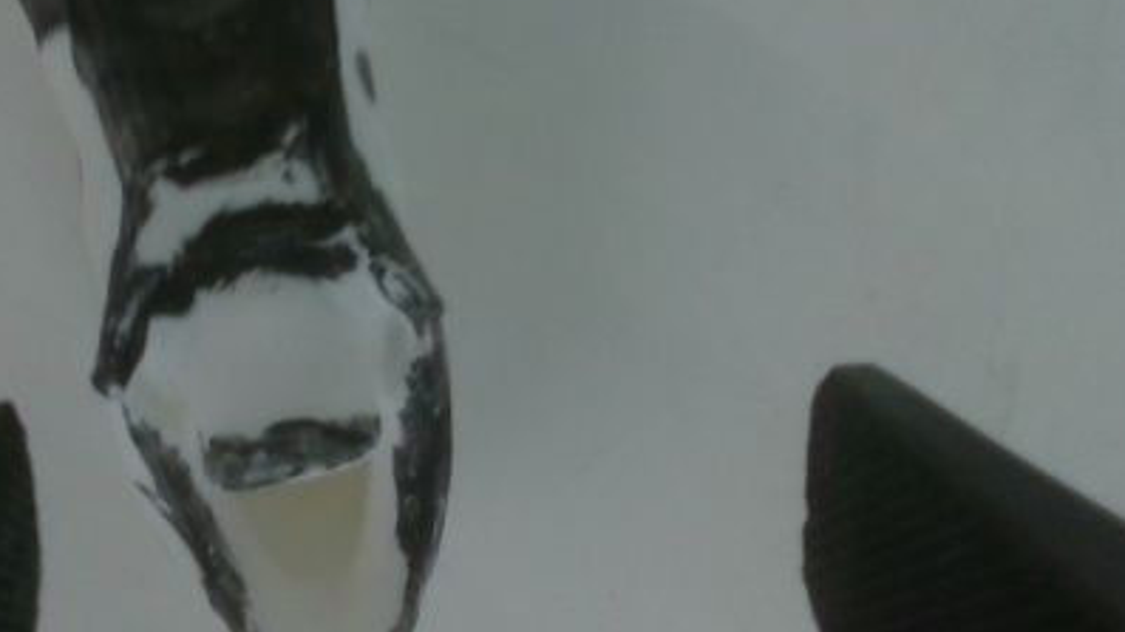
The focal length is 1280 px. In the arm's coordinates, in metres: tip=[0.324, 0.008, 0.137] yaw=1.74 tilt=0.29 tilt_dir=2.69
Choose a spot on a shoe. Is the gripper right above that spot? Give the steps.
Shoe: at (270, 378)
Where the gripper would land: (376, 334)
Gap right in the picture ≈ -0.014 m
Gap up in the picture ≈ -0.004 m
Picture right, in the arm's axes = (cos(yaw), sin(yaw)) = (cos(1.74), sin(1.74)) = (-0.168, 0.986)
Picture up, in the arm's axes = (-sin(yaw), cos(yaw)) = (-0.986, -0.168)
Move = gap right × picture right + gap up × picture up = -0.014 × (-0.168, 0.986) + (-0.004) × (-0.986, -0.168) = (0.006, -0.013) m
New position = tip + move = (0.324, 0.008) + (0.006, -0.013) = (0.330, -0.005) m
Length of the move = √(0.006² + (-0.013)²) = 0.014 m
Lined up (within 0.02 m)? 0.014 < 0.02, so yes
